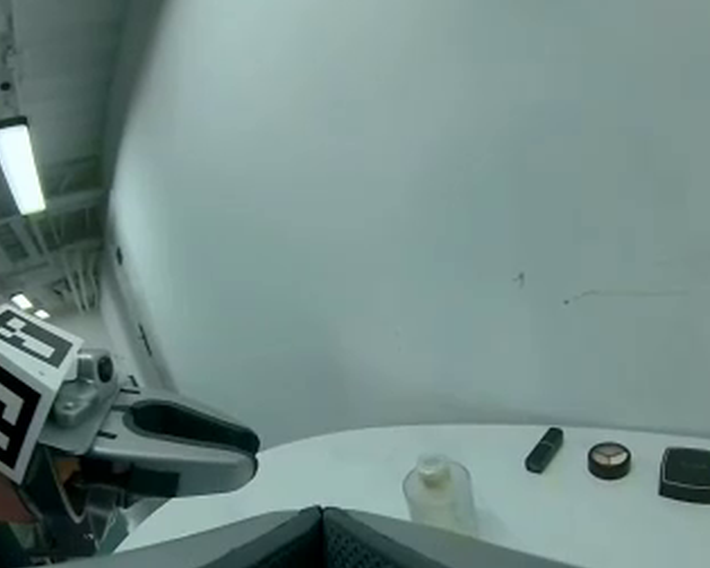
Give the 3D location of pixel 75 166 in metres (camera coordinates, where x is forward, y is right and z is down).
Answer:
(2.296, -2.240, -1.065)

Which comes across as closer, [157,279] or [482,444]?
[482,444]

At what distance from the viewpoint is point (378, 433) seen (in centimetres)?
56.1

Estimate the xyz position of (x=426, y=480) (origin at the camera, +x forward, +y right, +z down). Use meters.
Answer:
(0.283, 0.070, 0.181)

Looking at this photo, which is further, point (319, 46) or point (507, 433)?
point (319, 46)

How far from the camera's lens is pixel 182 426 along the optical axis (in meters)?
0.22

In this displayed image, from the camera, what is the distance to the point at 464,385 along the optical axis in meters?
0.54

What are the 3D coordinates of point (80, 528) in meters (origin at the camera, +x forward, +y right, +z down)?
(0.139, -0.172, 0.146)

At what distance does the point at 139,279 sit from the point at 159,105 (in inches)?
58.80

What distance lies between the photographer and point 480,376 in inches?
20.25

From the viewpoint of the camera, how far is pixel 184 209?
123.8 cm

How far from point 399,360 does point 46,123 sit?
103.89 inches

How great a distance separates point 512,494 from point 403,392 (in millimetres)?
329

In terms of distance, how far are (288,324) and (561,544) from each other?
0.77 m

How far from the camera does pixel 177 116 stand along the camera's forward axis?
3.562 feet

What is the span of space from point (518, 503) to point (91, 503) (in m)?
0.40

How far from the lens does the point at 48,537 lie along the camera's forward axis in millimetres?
134

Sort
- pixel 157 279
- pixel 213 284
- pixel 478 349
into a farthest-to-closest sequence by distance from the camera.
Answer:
pixel 157 279 > pixel 213 284 > pixel 478 349

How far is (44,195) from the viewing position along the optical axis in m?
1.94

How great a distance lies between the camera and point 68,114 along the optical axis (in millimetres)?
1756

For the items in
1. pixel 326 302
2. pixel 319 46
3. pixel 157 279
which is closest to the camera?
pixel 319 46

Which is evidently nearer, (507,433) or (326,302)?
(507,433)

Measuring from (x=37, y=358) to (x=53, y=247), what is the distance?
4.19 meters
